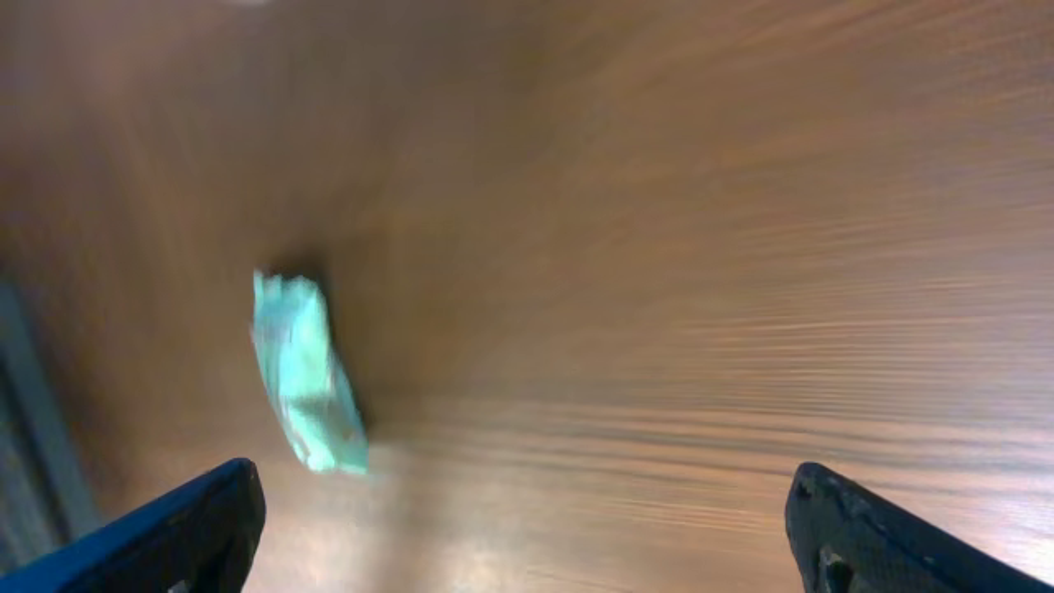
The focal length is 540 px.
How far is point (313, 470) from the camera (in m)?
0.37
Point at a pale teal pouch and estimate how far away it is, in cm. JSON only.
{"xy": [305, 379], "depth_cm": 29.5}
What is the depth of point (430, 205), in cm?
27.6
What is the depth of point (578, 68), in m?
0.23
